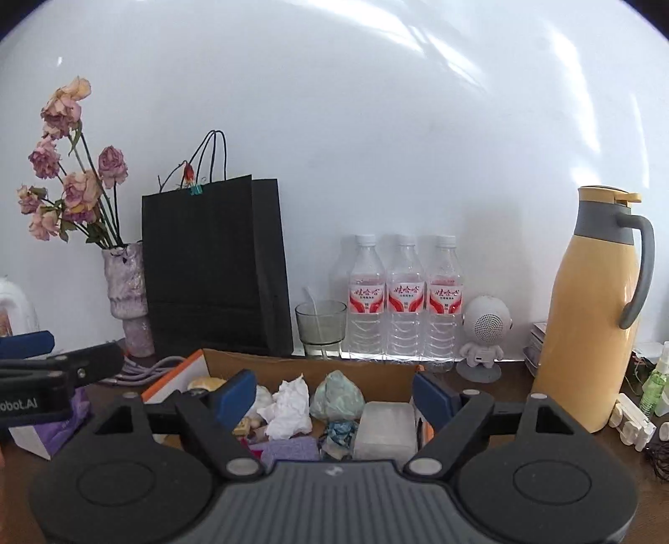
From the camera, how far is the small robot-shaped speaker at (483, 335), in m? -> Roughly 0.451 m from the viewpoint.
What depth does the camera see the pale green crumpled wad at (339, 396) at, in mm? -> It's about 366 mm away.
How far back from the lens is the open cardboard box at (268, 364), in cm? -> About 43.1 cm from the camera.
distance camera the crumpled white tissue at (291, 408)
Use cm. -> Maybe 36.8 cm.
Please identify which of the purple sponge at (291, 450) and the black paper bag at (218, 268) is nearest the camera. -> the purple sponge
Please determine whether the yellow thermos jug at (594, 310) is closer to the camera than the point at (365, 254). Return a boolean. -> True
